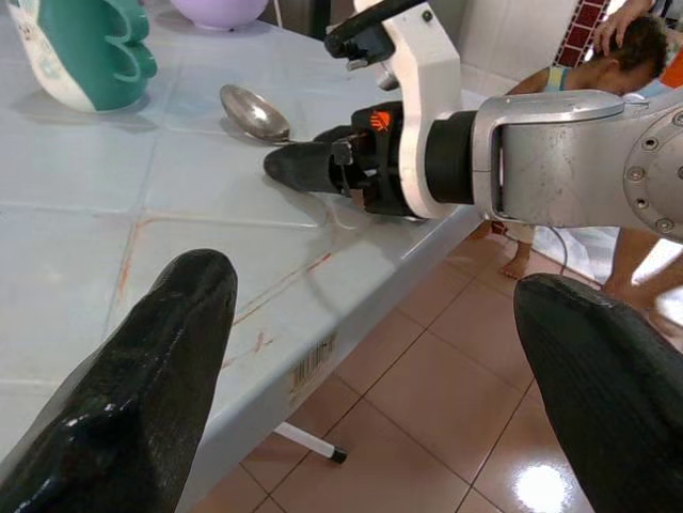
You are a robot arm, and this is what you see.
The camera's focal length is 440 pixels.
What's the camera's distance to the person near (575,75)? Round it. 99 centimeters.
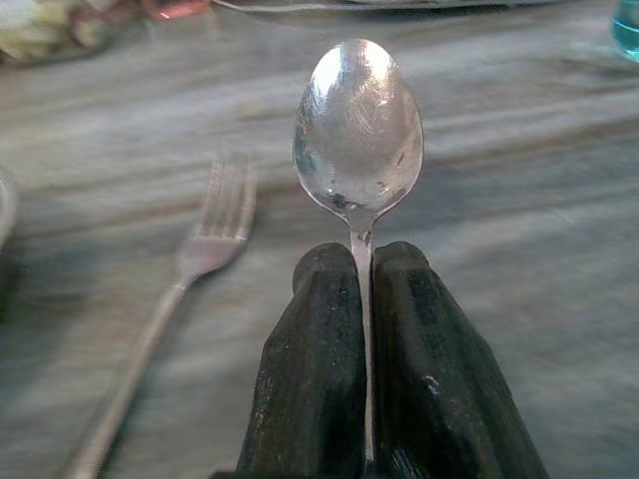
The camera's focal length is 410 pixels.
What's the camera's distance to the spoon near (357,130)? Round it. 12 centimeters.
